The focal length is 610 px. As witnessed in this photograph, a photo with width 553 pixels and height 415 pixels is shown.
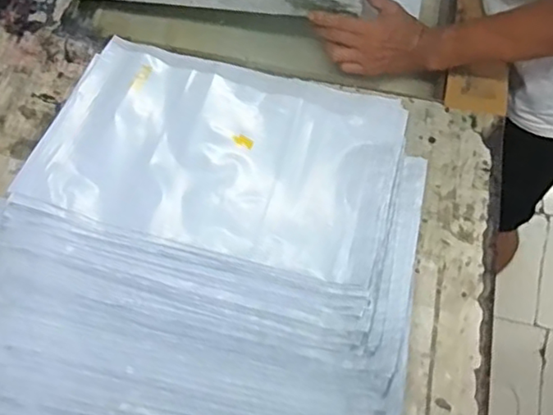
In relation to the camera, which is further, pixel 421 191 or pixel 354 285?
pixel 421 191

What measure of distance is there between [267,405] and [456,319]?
233mm

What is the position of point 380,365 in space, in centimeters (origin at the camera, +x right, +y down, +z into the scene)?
(10.0, 15.1, 59.5)

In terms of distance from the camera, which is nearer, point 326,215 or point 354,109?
point 326,215

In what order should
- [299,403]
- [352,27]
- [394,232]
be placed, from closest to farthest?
1. [299,403]
2. [394,232]
3. [352,27]

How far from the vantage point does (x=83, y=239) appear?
0.65 meters

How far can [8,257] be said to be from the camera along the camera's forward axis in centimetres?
63.9

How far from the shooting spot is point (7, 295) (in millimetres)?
623

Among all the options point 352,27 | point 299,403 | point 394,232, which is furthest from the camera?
point 352,27

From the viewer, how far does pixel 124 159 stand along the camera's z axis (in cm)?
71.3

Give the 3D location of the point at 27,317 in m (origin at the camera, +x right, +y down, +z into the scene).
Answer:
(-0.250, 0.110, 0.616)

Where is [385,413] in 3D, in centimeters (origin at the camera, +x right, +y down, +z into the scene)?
(10.2, 19.3, 58.2)

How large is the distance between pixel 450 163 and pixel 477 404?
0.28 metres

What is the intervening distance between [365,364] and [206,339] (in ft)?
0.52

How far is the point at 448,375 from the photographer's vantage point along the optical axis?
2.161 ft

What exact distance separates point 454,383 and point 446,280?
0.11 meters

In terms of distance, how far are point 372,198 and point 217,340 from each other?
0.24 m

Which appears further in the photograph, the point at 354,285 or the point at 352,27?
the point at 352,27

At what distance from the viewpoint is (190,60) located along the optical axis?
81.2cm

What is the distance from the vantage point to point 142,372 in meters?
0.61

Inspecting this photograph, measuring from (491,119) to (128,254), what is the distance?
19.00 inches

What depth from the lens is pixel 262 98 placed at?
0.78 m

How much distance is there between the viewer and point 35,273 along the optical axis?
24.85 inches
